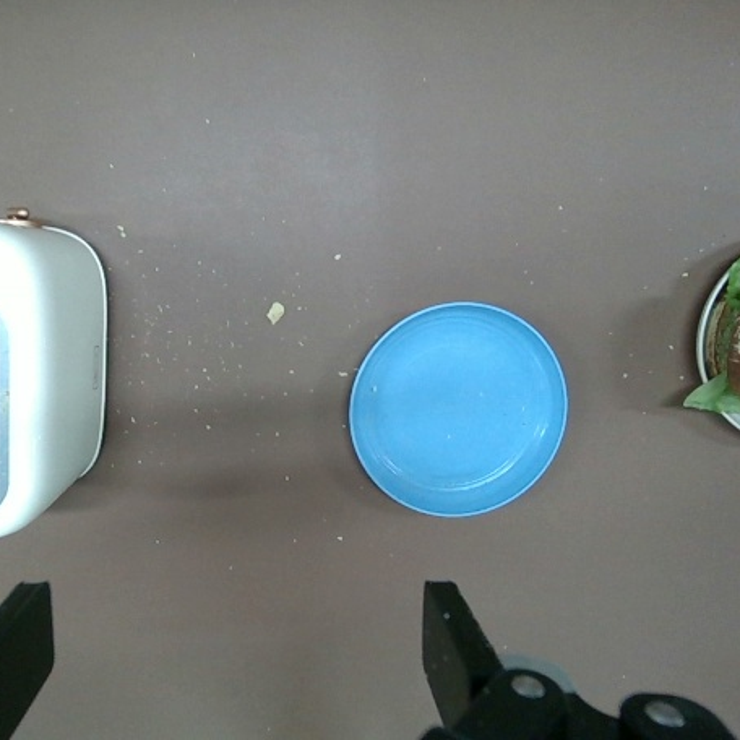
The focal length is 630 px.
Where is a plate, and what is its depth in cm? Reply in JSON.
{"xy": [460, 390], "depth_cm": 58.3}
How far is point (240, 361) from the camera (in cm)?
58.2
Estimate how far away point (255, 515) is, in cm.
60.3
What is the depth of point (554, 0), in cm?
53.9
